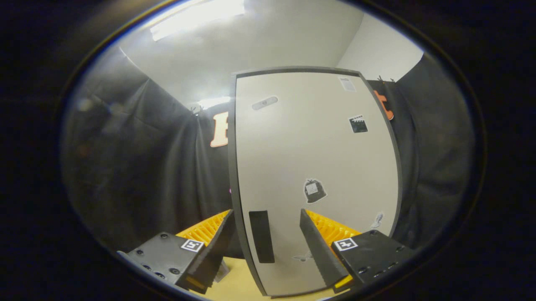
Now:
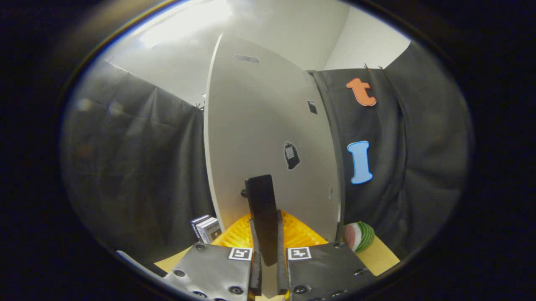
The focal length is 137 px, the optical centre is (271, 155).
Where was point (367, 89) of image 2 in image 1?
[384, 102]
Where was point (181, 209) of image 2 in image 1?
[169, 231]
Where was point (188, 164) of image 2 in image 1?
[176, 178]
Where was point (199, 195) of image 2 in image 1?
[189, 214]
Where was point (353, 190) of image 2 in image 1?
hidden
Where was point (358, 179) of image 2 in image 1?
hidden
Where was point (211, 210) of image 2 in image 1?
hidden
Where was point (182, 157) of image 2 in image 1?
[170, 168]
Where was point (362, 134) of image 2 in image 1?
hidden
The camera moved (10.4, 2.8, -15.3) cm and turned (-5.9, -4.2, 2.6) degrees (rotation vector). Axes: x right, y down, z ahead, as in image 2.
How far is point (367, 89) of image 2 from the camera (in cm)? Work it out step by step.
Match in image 1: (384, 102)
Lens distortion: too large to triangulate
Estimated depth ≈ 66.1 cm
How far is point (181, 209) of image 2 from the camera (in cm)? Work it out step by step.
Match in image 1: (169, 231)
Lens distortion: too large to triangulate
Estimated depth ≈ 68.8 cm
